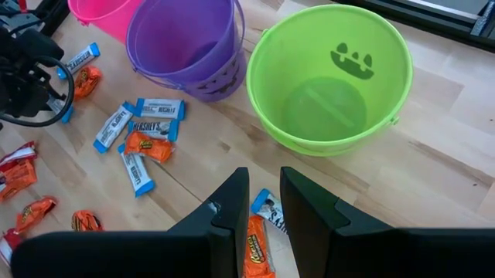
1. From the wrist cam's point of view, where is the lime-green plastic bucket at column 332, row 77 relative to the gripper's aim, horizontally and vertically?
0.106m to the right / 0.013m up
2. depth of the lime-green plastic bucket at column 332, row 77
0.339m
